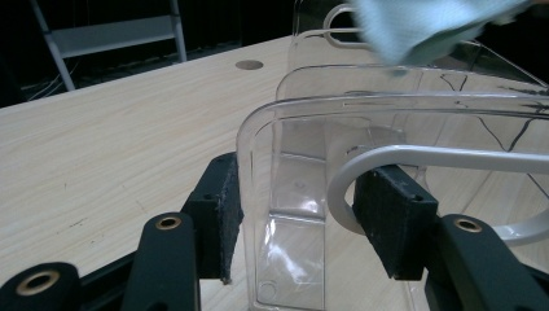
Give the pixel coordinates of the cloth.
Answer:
[420,26]

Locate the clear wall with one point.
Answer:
(285, 195)

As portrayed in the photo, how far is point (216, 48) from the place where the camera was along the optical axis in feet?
8.093

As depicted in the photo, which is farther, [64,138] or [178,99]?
[178,99]

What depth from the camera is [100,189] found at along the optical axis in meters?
0.249

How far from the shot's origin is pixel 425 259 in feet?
0.235

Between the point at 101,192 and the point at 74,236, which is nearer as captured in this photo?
the point at 74,236

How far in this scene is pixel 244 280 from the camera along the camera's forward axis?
0.617 ft

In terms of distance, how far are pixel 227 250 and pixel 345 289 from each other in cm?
13.8

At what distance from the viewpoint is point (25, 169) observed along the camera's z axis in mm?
266

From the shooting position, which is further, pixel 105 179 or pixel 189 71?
pixel 189 71

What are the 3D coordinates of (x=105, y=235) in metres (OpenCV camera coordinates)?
(-0.128, 0.060, 0.211)

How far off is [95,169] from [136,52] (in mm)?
2209

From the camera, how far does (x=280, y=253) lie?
0.205 meters

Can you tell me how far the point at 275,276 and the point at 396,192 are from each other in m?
0.140

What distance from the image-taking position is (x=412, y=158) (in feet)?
0.281

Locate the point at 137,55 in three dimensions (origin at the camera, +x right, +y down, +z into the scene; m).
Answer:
(-1.053, -0.775, 2.150)

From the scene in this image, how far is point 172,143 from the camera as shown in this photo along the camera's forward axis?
30.6cm

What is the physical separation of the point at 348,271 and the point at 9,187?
295 millimetres
